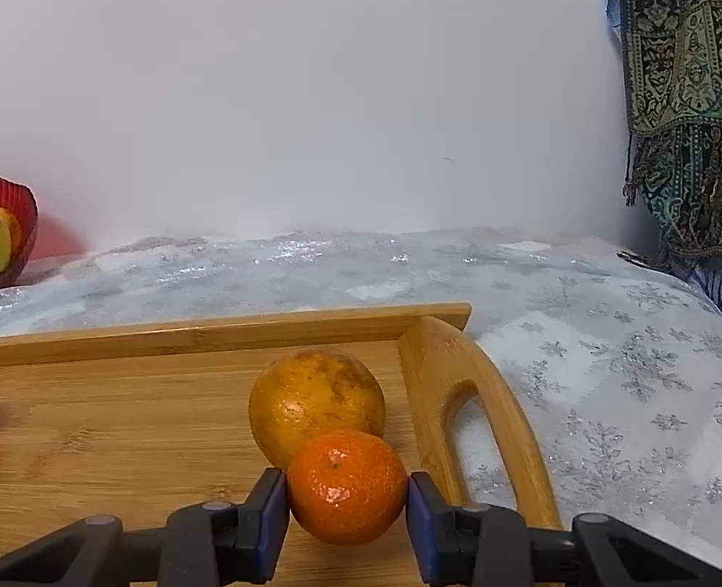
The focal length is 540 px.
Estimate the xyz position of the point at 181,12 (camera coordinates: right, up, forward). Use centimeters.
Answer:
(-19.7, 32.2, 52.6)

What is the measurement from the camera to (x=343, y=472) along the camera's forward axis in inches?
4.82

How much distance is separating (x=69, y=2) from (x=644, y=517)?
2.345 feet

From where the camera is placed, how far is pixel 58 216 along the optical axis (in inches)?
24.01

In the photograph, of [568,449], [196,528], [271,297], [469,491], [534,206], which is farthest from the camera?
[534,206]

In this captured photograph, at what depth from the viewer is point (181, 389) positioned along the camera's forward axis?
265 millimetres

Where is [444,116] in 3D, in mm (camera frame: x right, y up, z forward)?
(95, 202, 588)

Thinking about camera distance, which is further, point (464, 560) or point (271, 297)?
point (271, 297)

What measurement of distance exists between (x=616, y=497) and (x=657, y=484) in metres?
0.024

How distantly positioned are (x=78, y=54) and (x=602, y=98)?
623 millimetres

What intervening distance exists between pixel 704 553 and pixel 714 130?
1.434 feet

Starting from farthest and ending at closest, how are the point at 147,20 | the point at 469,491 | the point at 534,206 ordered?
the point at 534,206, the point at 147,20, the point at 469,491

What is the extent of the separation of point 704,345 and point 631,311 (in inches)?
2.47

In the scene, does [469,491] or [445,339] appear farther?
[445,339]

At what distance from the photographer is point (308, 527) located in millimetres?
122

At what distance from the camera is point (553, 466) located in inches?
8.44

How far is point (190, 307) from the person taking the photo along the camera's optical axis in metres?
0.387

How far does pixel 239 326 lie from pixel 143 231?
1.303ft

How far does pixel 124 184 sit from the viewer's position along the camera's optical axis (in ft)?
1.974

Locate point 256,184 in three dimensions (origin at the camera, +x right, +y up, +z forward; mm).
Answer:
(-120, 128, 612)

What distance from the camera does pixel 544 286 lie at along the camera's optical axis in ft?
1.321

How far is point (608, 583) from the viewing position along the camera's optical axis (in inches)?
2.47

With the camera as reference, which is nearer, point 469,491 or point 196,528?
point 196,528
